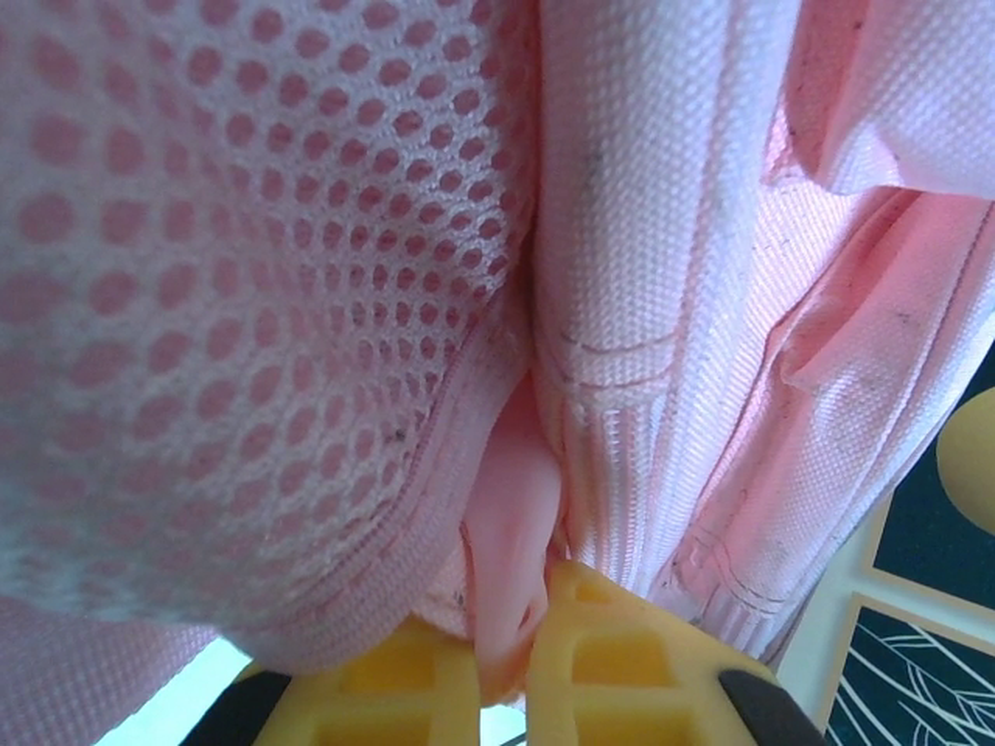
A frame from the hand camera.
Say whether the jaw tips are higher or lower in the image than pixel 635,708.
higher
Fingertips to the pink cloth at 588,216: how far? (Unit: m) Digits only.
0.061
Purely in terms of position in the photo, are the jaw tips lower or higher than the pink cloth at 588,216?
lower
